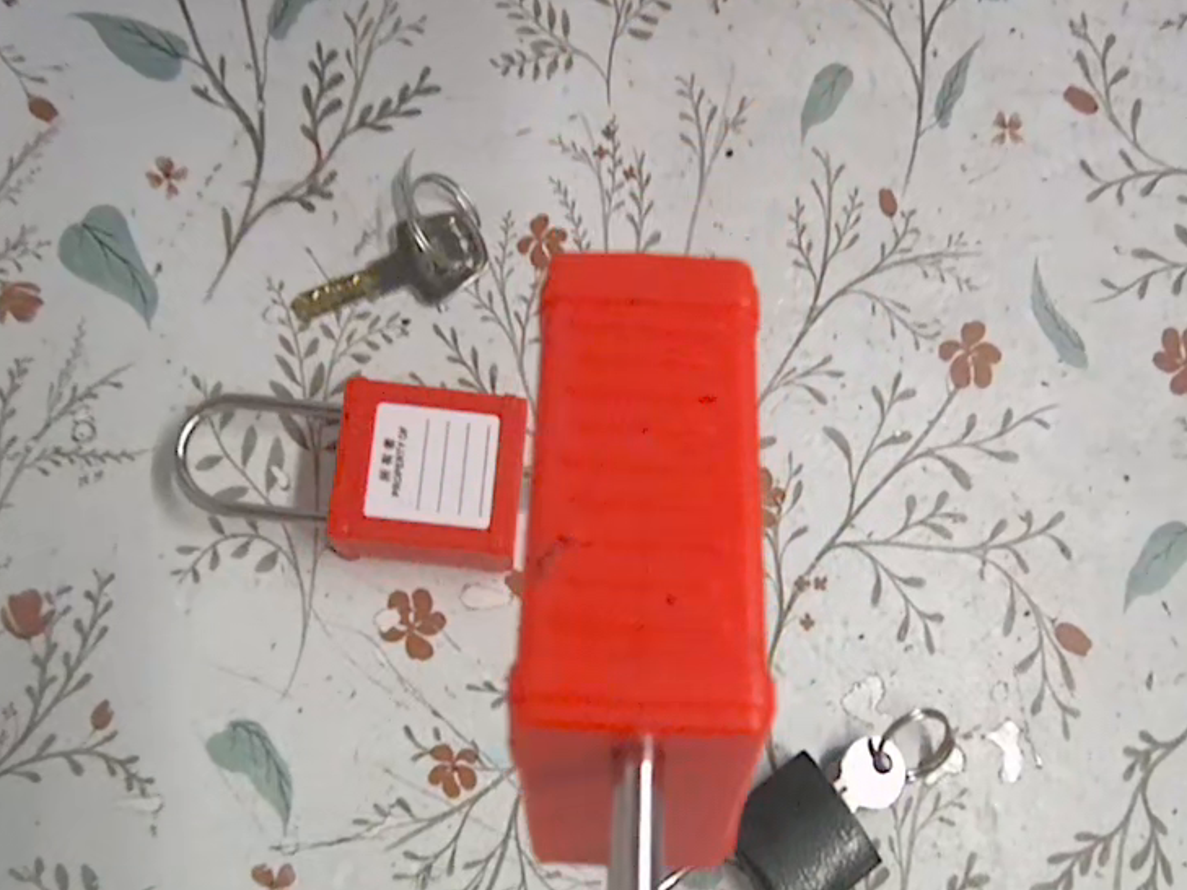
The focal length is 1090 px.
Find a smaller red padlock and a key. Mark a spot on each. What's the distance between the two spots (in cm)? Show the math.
Smaller red padlock: at (424, 500), depth ≈ 26.4 cm
Key: at (435, 256), depth ≈ 29.6 cm
Offset across the image ≈ 6.4 cm
Depth offset = 29.6 − 26.4 = 3.2 cm
Distance = √(offset across the image² + depth offset²) = √(6.4² + 3.2²) = 7.2 cm
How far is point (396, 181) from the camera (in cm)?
30.2
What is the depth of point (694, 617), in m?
0.085
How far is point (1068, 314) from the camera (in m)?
0.313
